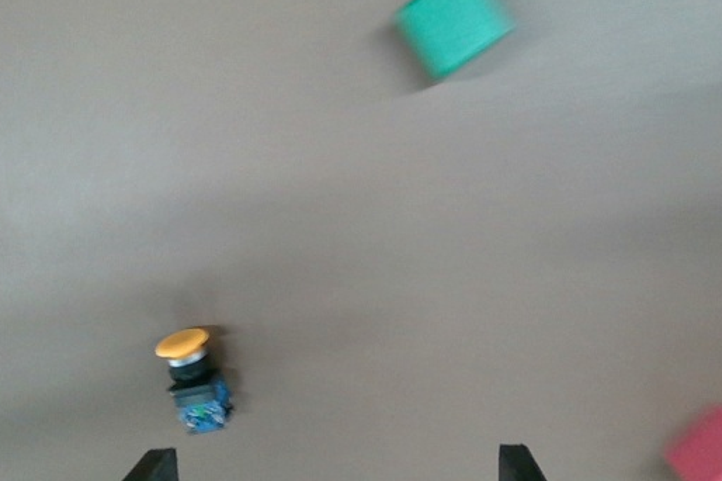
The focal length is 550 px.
As viewed from the wrist camera, by how much is the green cube seen at (454, 20) above or below the gripper's line?
18.3 cm up

How much lateral travel brings the tool tip in line with the green cube seen at (454, 20)?
6.0 cm right

Looking down the gripper's axis, how far ahead of the tips is the green cube seen at (454, 20)?
about 18.5 cm

